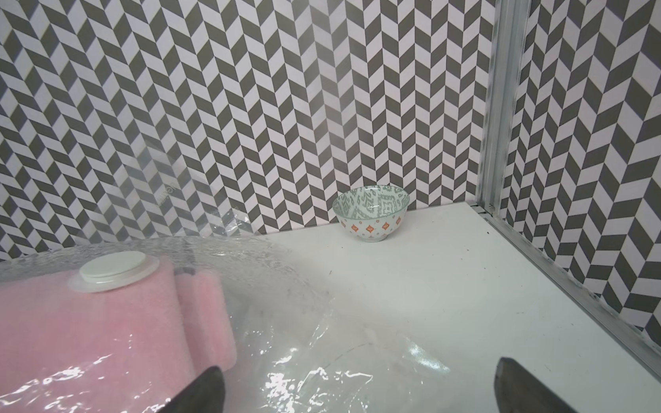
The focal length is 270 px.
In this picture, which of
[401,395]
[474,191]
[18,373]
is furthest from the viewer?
[474,191]

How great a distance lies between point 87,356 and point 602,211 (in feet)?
1.640

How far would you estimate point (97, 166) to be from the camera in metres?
0.436

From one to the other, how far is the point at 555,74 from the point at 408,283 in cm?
31.2

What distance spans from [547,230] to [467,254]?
0.407 feet

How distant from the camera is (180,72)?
39.7 cm

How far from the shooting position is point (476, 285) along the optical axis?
329mm

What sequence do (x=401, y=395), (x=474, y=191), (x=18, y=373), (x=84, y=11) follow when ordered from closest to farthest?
(x=18, y=373)
(x=401, y=395)
(x=84, y=11)
(x=474, y=191)

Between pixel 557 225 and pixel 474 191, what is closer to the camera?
pixel 557 225

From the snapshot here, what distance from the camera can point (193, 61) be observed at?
394 millimetres

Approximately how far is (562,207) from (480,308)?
189mm

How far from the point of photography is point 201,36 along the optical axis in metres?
0.383

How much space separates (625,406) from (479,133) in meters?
0.374

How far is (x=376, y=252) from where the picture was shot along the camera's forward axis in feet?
1.322

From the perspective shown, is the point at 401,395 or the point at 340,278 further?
the point at 340,278

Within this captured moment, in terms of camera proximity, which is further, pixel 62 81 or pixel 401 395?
pixel 62 81

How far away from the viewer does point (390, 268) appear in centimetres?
37.0

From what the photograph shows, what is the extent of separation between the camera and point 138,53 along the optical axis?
1.253 feet

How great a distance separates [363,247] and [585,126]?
30.1 centimetres

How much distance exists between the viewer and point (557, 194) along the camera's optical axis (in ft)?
1.209

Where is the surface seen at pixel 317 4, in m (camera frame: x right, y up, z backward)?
(-0.019, 0.263, -0.384)

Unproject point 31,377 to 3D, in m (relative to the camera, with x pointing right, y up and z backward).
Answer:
(-0.184, -0.099, -0.156)

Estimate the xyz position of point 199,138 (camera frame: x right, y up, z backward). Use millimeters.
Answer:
(-215, 102, -435)
